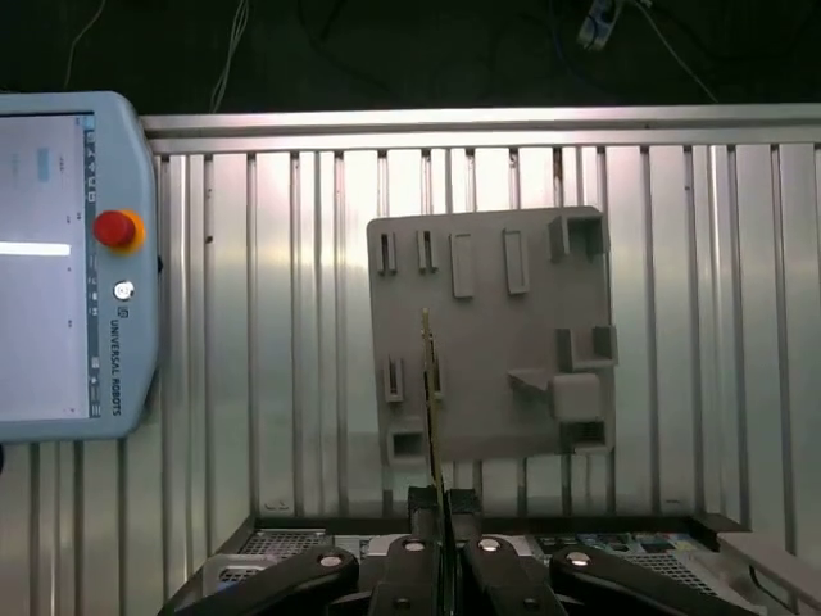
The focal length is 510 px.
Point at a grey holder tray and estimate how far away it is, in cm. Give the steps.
Position in the image: (511, 282)
Edge pixels: (487, 213), (502, 455)
Size in pixels = √((502 − 487)² + (455 − 213)²) = 242 px
Physical size ≈ 21.3 cm
Distance from the camera = focal length × physical size ÷ size in pixels = 510 × 21.3 ÷ 242 = 44.9 cm
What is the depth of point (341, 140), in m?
0.461
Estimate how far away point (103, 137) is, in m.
0.429
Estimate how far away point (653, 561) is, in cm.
37.8
